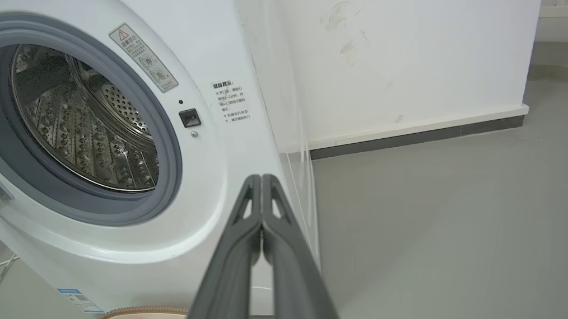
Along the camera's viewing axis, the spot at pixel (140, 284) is 53.3cm out.
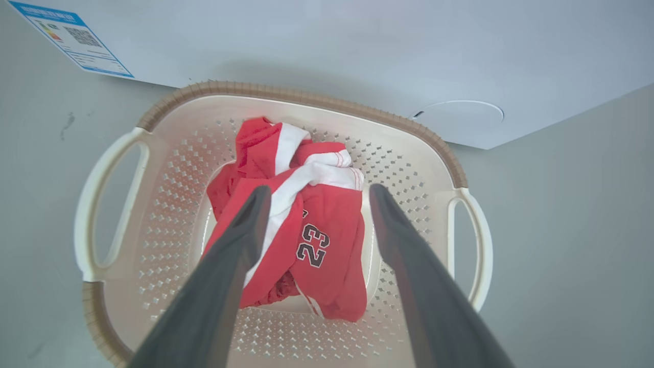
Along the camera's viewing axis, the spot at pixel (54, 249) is 30.3cm out.
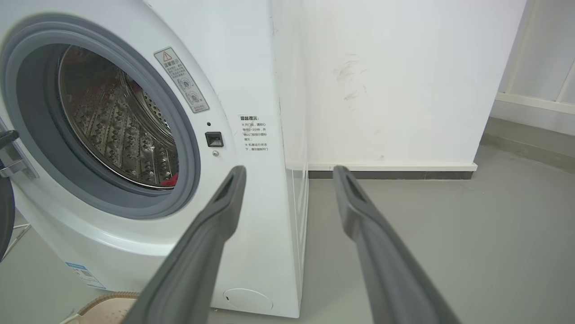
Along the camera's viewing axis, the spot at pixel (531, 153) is 98.9cm out.
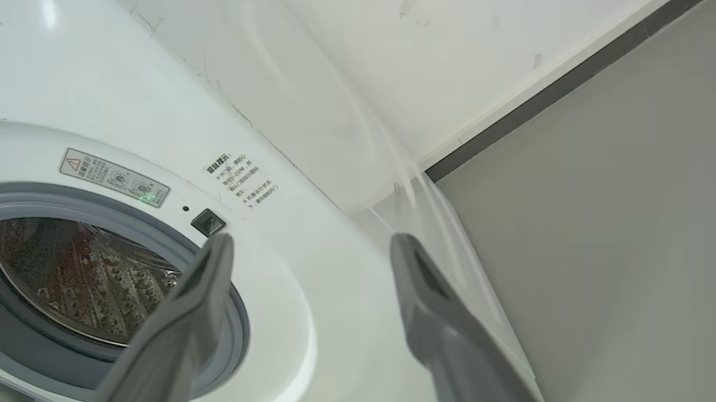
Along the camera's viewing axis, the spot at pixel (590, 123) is 81.6cm out.
